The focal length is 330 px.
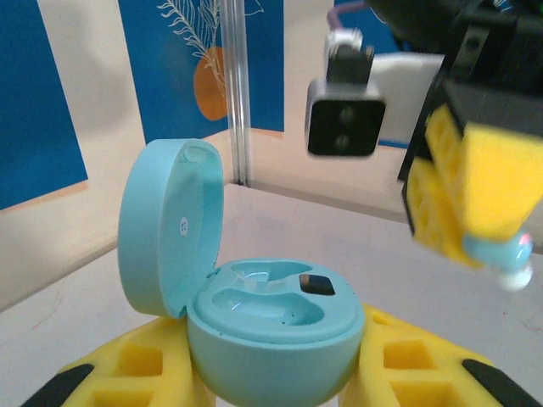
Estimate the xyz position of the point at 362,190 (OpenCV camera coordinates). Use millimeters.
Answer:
(203, -25, 749)

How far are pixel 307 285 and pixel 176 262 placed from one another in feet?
0.107

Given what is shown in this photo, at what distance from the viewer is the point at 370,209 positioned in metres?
0.751

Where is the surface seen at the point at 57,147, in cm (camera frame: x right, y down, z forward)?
(-32.5, -8.1, 50.0)

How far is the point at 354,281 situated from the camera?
498 mm

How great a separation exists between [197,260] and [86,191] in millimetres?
543

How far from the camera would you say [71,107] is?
50.6 cm

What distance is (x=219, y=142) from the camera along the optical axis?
813 mm

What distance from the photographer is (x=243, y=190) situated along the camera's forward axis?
0.809 m

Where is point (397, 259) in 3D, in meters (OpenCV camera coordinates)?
(0.205, 0.095, 0.544)

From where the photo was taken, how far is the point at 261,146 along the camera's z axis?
0.853 m

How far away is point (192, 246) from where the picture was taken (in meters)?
0.092

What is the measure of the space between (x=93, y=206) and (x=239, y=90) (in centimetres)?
42.7

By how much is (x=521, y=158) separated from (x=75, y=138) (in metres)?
0.575

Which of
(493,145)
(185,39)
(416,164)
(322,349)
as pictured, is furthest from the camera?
(185,39)

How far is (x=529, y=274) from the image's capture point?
0.386 ft

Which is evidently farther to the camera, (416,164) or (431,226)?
(416,164)

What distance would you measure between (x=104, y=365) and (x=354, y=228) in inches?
23.82

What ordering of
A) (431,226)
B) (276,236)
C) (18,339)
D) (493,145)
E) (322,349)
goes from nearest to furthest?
1. (322,349)
2. (493,145)
3. (431,226)
4. (18,339)
5. (276,236)

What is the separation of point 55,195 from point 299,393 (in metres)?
0.569

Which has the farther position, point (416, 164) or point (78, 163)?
point (78, 163)

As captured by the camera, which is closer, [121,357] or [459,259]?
[121,357]

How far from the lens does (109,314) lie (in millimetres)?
450
